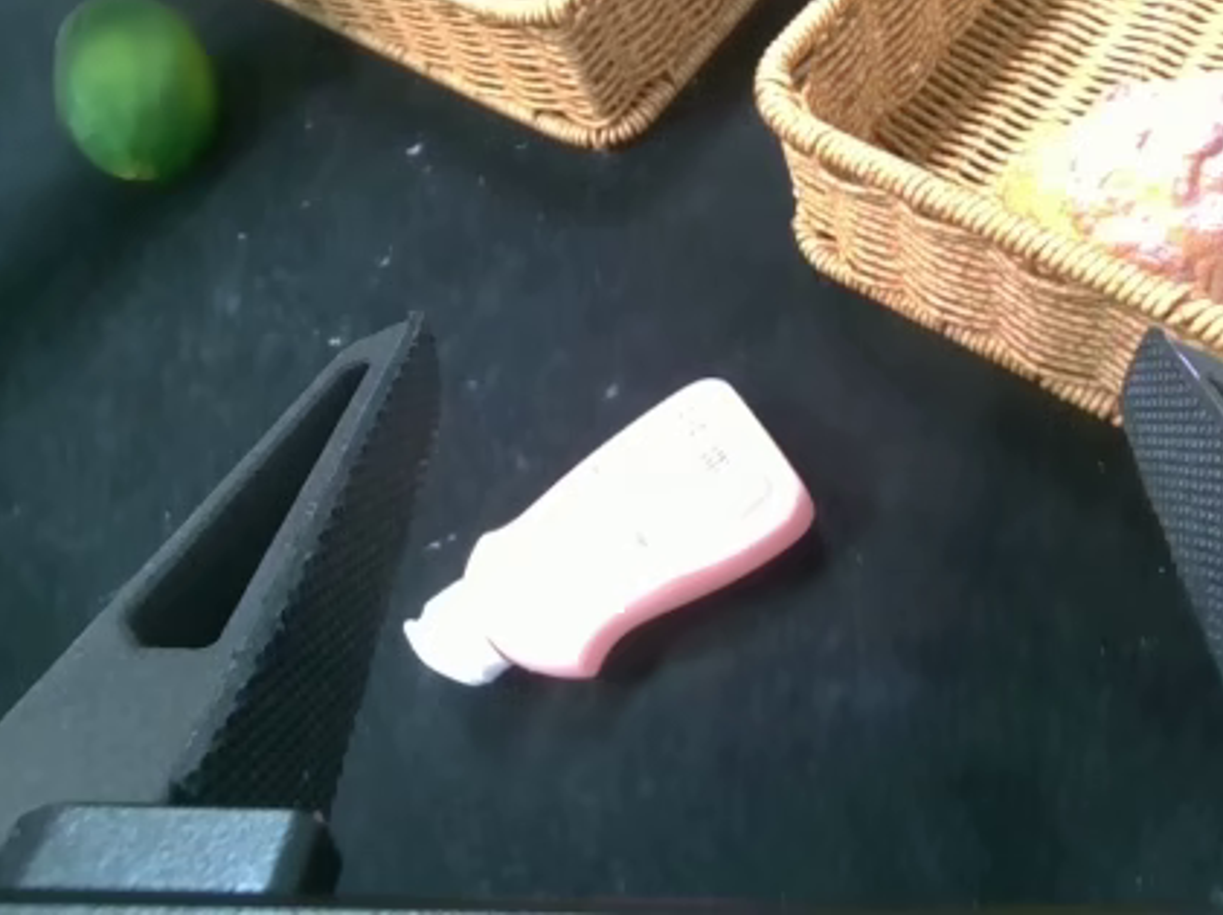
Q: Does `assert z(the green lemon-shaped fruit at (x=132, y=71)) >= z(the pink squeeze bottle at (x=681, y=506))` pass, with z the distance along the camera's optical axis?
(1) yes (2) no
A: (1) yes
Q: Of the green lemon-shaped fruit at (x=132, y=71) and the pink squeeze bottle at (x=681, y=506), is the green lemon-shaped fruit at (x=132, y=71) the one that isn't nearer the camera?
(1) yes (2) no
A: (1) yes
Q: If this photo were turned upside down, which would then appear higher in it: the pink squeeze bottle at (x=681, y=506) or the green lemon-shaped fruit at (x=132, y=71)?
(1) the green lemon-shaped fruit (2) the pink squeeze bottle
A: (2) the pink squeeze bottle
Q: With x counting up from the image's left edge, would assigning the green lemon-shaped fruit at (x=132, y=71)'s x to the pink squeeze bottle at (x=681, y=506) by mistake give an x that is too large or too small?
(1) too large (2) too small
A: (2) too small
